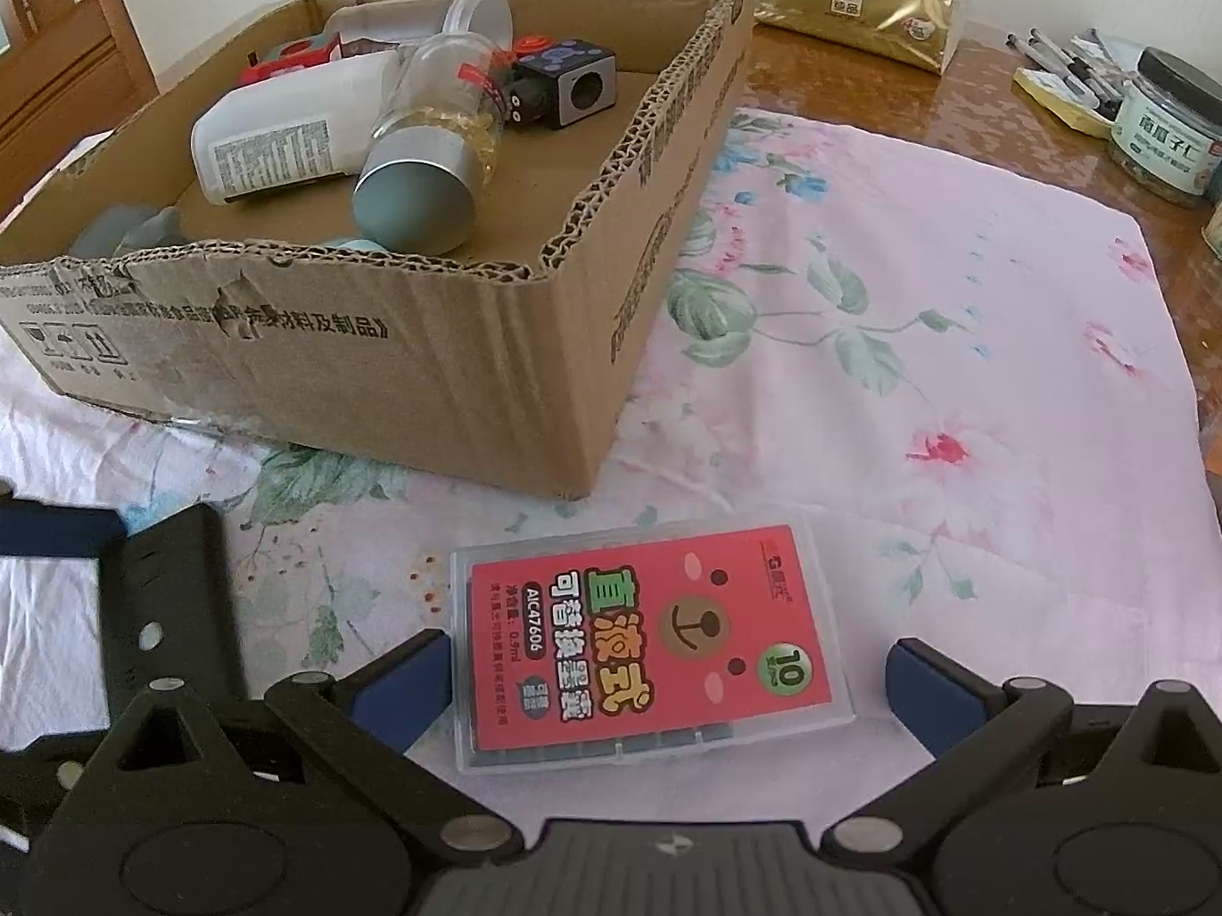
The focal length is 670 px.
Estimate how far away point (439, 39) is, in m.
0.20
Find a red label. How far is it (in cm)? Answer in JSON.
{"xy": [650, 643], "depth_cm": 14.2}
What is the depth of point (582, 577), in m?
0.15
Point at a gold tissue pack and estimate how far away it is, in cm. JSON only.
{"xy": [862, 4], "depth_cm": 31.7}
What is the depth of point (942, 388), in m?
0.19
